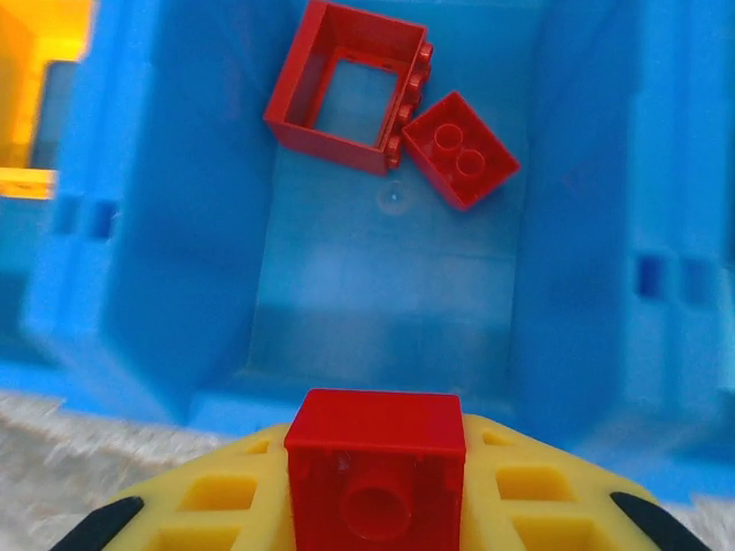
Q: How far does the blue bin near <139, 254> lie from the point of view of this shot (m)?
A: It's 0.129 meters away.
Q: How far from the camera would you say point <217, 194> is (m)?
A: Approximately 0.173 meters.
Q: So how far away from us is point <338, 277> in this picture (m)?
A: Close to 0.224 meters.
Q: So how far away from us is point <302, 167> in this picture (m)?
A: Close to 0.233 meters.
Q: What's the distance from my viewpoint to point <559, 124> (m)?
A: 0.176 meters or so.
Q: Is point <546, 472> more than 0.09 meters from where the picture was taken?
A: no
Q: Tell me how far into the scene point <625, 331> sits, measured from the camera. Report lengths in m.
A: 0.106 meters.
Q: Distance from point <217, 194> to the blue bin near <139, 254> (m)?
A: About 0.051 meters, straight-line.
